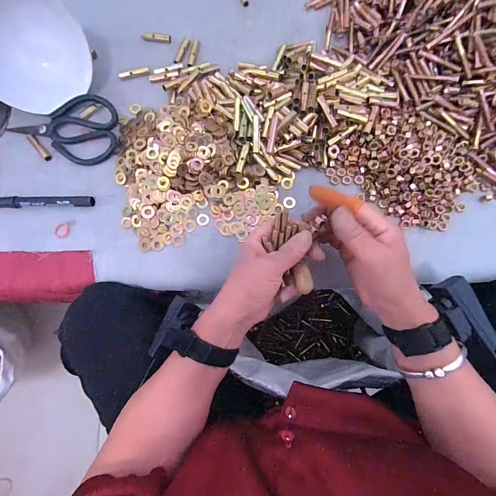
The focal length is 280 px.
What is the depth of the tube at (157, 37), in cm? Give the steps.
Endpoints: (141, 36), (171, 39)
Physical size ≈ 4.6 cm
Size in pixels = √((171 - 141)² + (39 - 36)²) = 30 px
Depth = focal length · physical size / size in pixels = 280 · 4.6 / 30 = 42.9 cm
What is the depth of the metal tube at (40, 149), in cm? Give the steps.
Endpoints: (28, 134), (50, 160)
Physical size ≈ 4.8 cm
Size in pixels = √((50 - 28)² + (160 - 134)²) = 34 px
Depth = focal length · physical size / size in pixels = 280 · 4.8 / 34 = 39.5 cm
